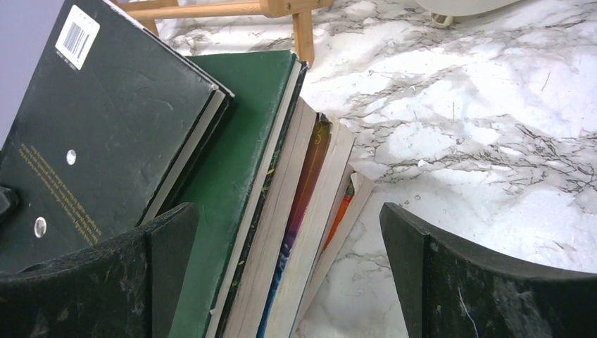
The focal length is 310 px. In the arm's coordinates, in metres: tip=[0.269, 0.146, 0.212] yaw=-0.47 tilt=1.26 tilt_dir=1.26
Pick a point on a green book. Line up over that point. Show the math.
Green book: at (262, 75)
Spot straight below the gripper: (380, 245)
Gap right in the image ≈ -0.012 m
Gap up in the image ≈ 0.077 m
Image right, in the arm's axes = (cos(yaw), sin(yaw)) = (cos(-0.47), sin(-0.47)) = (0.892, -0.453)
Image up, in the arm's axes = (-sin(yaw), cos(yaw)) = (0.453, 0.892)
Move = gap right * image right + gap up * image up = -0.012 * (0.892, -0.453) + 0.077 * (0.453, 0.892) = (0.024, 0.074) m
New position = tip + move = (0.269, 0.146) + (0.024, 0.074) = (0.293, 0.220) m
Length of the move = sqrt(0.024^2 + 0.074^2) = 0.078 m
Lined up before moving (within 0.02 m)? 0.078 >= 0.02, so no
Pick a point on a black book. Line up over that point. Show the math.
Black book: at (123, 105)
Spot straight below the gripper: (380, 245)
Gap right in the image ≈ -0.089 m
Gap up in the image ≈ 0.063 m
Image right, in the arm's axes = (cos(yaw), sin(yaw)) = (cos(-0.47), sin(-0.47)) = (0.892, -0.453)
Image up, in the arm's axes = (-sin(yaw), cos(yaw)) = (0.453, 0.892)
Move = gap right * image right + gap up * image up = -0.089 * (0.892, -0.453) + 0.063 * (0.453, 0.892) = (-0.051, 0.097) m
New position = tip + move = (0.269, 0.146) + (-0.051, 0.097) = (0.218, 0.243) m
Length of the move = sqrt((-0.051)^2 + 0.097^2) = 0.110 m
Lined up before moving (within 0.02 m)? 0.110 >= 0.02, so no
